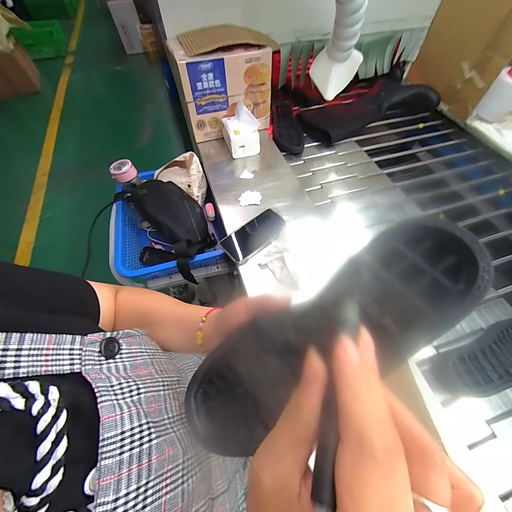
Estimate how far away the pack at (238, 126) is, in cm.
70.1
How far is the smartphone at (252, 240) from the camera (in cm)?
54.9
